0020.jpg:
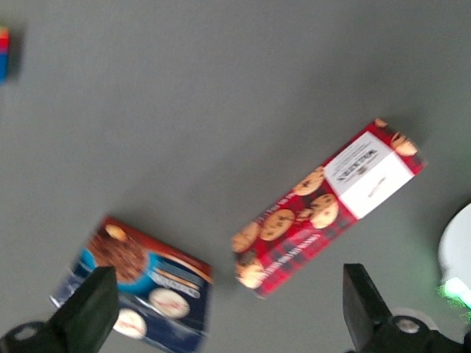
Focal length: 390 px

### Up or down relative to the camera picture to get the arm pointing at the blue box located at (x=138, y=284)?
The gripper should go down.

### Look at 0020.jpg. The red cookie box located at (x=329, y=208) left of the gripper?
no

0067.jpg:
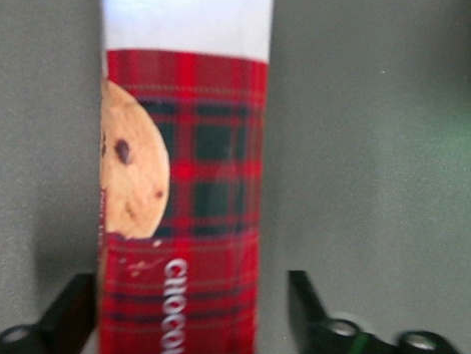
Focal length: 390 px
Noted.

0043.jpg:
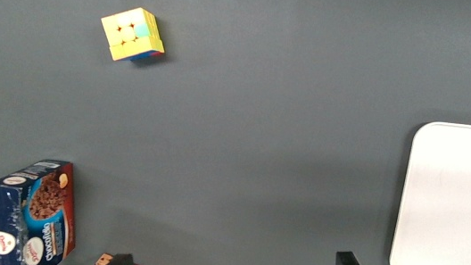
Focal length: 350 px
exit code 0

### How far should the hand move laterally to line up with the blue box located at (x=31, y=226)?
Probably 30.5 centimetres to the left.

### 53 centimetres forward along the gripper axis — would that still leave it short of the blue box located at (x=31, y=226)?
no

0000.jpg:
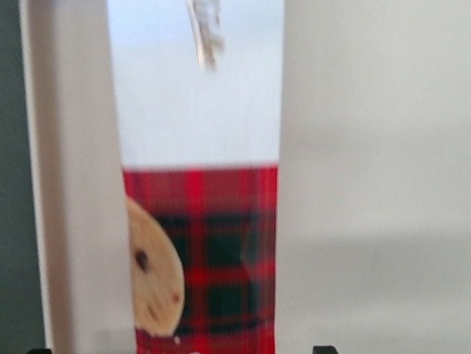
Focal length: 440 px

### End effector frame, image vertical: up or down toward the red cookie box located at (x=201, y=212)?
I'd say up.

